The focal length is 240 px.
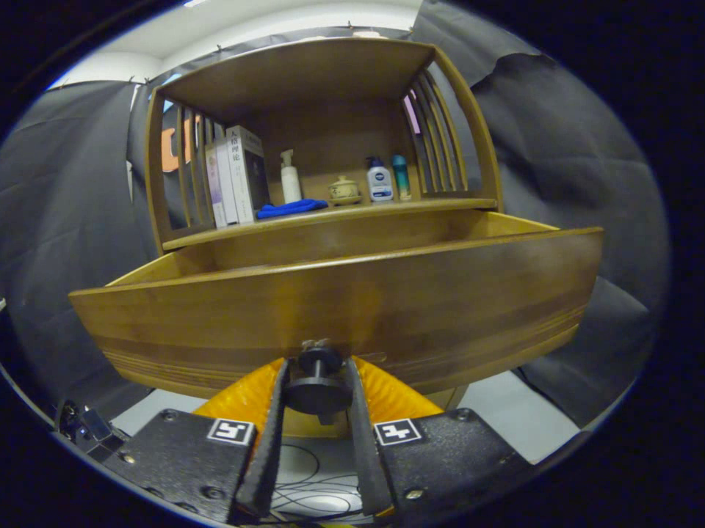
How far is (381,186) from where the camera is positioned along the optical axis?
0.586 m

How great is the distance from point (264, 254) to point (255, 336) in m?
0.265

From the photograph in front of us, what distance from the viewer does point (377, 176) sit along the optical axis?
57.9 centimetres

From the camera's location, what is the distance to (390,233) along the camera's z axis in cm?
36.2

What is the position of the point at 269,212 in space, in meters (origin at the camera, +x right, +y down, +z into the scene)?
(-0.180, -0.133, 0.489)

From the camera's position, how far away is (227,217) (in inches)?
18.78

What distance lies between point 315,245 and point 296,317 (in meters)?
0.254

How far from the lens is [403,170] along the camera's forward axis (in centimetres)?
58.4

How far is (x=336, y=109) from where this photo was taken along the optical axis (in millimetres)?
531

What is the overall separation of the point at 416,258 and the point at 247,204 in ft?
1.498

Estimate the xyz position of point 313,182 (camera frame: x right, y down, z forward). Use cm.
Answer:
(-10.1, -25.8, 61.3)

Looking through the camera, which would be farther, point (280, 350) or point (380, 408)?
point (280, 350)

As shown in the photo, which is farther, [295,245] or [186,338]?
[295,245]

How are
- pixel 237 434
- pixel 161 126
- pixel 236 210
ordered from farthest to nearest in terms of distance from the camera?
1. pixel 236 210
2. pixel 161 126
3. pixel 237 434

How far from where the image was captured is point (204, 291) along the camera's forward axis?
0.123 meters

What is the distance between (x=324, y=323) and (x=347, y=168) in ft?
1.905

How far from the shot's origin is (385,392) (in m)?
0.099
